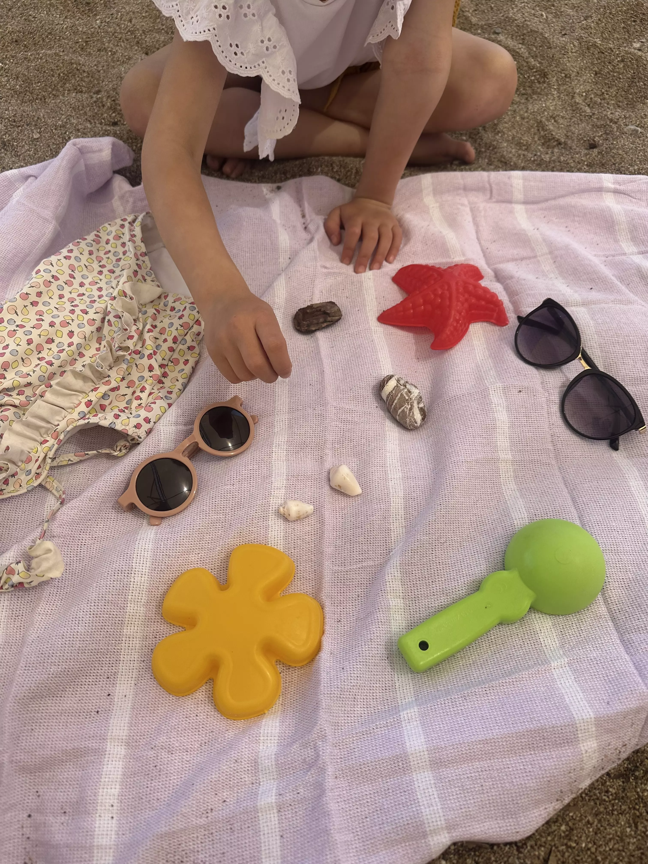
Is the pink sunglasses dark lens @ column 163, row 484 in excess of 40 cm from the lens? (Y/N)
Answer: Y
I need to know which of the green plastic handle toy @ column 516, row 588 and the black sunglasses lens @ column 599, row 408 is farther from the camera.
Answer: the black sunglasses lens
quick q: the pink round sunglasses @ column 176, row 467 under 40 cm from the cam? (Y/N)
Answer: N
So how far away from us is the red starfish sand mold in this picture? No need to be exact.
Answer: 69 cm
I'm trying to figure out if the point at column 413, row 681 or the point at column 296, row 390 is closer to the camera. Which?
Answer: the point at column 413, row 681
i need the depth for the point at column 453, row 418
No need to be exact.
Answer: 65 cm
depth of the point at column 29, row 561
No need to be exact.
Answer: 59 cm
